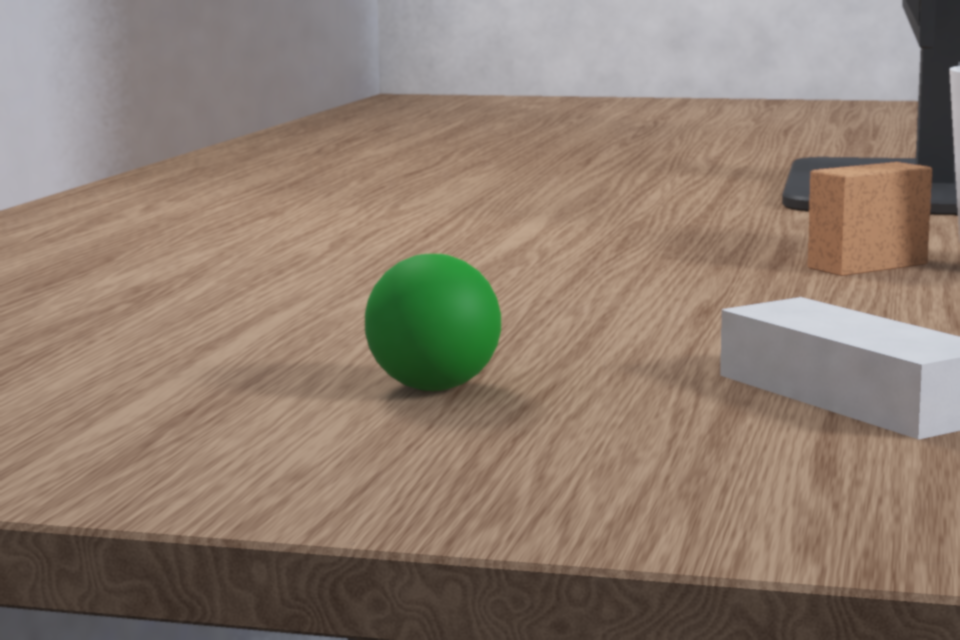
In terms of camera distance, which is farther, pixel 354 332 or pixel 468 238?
pixel 468 238

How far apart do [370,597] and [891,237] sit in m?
0.517

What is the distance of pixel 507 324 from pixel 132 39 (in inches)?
26.23

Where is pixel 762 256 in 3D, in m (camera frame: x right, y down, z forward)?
(0.163, -0.037, 1.017)

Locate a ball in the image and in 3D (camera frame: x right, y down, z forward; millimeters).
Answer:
[432,322], at (-19, 1, 697)

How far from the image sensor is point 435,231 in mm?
1112

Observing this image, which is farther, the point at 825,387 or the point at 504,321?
the point at 504,321

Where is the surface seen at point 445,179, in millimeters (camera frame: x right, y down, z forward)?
(-26, -107, 1342)

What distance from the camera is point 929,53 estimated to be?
1.211 m

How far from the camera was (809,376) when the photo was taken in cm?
70.0

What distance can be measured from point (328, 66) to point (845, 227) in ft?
3.311

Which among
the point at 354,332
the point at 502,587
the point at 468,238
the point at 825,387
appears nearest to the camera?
the point at 502,587

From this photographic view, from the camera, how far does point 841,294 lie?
91.0cm

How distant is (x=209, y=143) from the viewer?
1565 millimetres

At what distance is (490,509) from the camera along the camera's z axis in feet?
1.900

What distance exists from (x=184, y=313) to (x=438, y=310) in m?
0.226

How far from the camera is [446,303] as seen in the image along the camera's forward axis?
0.699 m

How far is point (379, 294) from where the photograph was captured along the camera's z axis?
2.330ft
